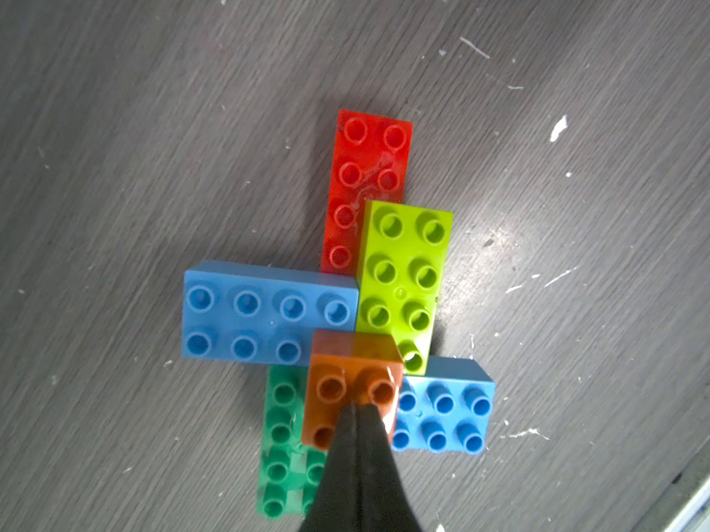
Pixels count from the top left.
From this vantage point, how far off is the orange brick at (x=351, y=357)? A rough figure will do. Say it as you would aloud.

ten centimetres

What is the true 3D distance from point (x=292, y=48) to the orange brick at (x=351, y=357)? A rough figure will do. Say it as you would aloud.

thirteen centimetres

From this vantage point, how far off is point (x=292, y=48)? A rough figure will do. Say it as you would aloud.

thirteen centimetres

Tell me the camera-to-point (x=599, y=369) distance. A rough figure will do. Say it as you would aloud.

eighteen centimetres

